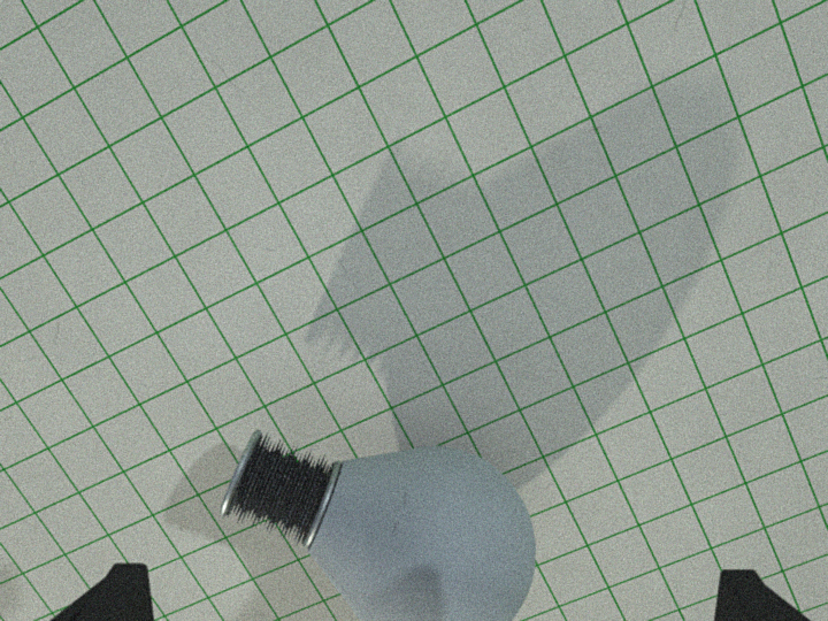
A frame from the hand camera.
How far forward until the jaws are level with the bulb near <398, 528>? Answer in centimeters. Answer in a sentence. The along-axis distance from the fingertips to the bulb near <398, 528> works out to 6.6 centimeters.
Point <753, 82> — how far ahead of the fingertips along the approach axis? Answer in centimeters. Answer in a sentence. The approach depth from the fingertips to point <753, 82> is about 11.1 centimeters.
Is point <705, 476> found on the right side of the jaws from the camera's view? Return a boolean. True
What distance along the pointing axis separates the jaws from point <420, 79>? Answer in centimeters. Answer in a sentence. The fingertips would draw level with point <420, 79> after a forward move of 11.2 centimeters.
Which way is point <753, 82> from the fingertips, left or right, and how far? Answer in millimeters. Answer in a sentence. Lining my fingers up with point <753, 82> takes a sideways move of 85 millimeters right.
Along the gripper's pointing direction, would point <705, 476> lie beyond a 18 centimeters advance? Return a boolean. False
